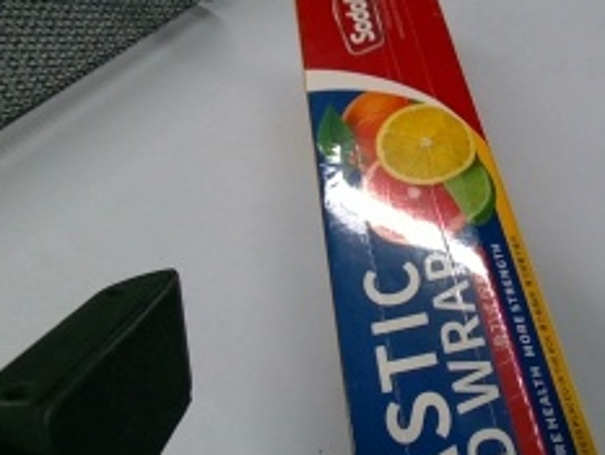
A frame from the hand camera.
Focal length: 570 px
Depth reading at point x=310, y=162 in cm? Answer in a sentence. Looking through the camera, point x=310, y=162 is about 24.1cm away.
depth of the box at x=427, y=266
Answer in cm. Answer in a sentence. Measured from the camera, the box at x=427, y=266 is 13.9cm away.
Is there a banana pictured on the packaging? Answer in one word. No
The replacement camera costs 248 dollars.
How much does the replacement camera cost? The replacement camera costs 248 dollars.
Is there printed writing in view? Yes, there is printed writing in view.
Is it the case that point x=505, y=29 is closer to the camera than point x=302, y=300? no
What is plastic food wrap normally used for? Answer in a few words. Covering and storing food
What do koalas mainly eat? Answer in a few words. Eucalyptus leaves
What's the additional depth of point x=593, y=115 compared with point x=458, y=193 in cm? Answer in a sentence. The additional distance from the camera to point x=593, y=115, beyond point x=458, y=193, is 7.6cm.
